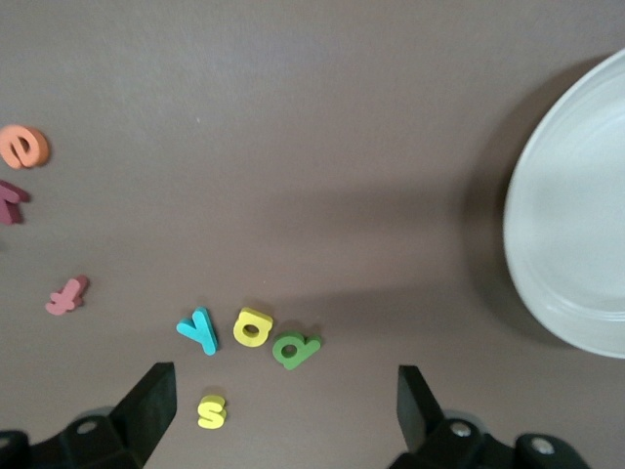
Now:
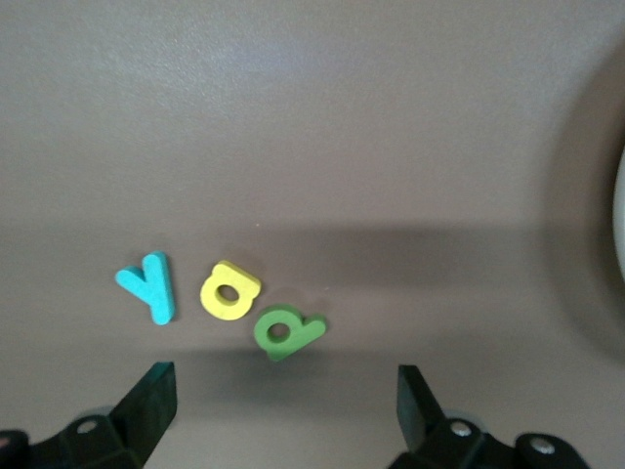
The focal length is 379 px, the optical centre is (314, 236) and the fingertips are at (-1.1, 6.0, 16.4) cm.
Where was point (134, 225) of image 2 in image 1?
[182, 292]
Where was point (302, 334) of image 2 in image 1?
[305, 350]
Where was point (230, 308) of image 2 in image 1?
[254, 339]
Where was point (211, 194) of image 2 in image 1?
[230, 266]
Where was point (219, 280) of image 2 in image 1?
[244, 322]
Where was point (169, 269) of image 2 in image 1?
[210, 318]
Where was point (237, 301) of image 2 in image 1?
[258, 334]
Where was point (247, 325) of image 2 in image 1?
[267, 348]
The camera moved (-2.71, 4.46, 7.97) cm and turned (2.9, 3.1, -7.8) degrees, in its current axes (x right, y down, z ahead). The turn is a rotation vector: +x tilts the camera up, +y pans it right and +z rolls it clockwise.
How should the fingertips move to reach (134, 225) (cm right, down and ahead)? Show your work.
Same point in image 1: (182, 292)
Lens distortion: small
With the camera's turn undone = (182, 292) rotated by (-2.9, -3.1, 7.8) degrees = (150, 293)
Disparity in y = 293 - 225 = 68 px
Pixels from centre = 293 - 236 = 57 px
Depth = (focal length × move down - pixels from centre × move ahead) / disparity = (379 × 4.46 - 57 × 7.97) / 68 = (1690.34 - 454.29) / 68 = 1236.05 / 68 = 18.2 cm
Right of the camera = (x - centre x) × depth / focal length = (134 - 314) × 18.2 / 379 = -8.6 cm
Down from the camera = (y - centre y) × depth / focal length = (225 - 236) × 18.2 / 379 = -0.5 cm
Offset = (right, down, depth) - fingertips = (-8.6, -0.5, 18.2) - (-1.1, 6.0, 16.4) = (-7.5, -6.5, 1.8) cm
Between the fingers? no
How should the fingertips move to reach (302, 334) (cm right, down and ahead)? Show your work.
Same point in image 1: (305, 350)
Lens distortion: small
With the camera's turn undone = (305, 350) rotated by (-2.9, -3.1, 7.8) degrees = (267, 368)
Disparity in x = 267 - 302 = -35 px
Pixels from centre = 267 - 314 = -47 px
Depth = (focal length × move right - pixels from centre × move ahead) / disparity = (379 × (-2.71) - (-47) × 7.97) / (-35) = (-1027.09 - (-374.59)) / (-35) = -652.5 / (-35) = 18.6 cm
Right of the camera = (x - centre x) × depth / focal length = (302 - 314) × 18.6 / 379 = -0.6 cm
Down from the camera = (y - centre y) × depth / focal length = (334 - 236) × 18.6 / 379 = 4.8 cm
Offset = (right, down, depth) - fingertips = (-0.6, 4.8, 18.6) - (-1.1, 6.0, 16.4) = (0.5, -1.2, 2.2) cm
Between the fingers? no
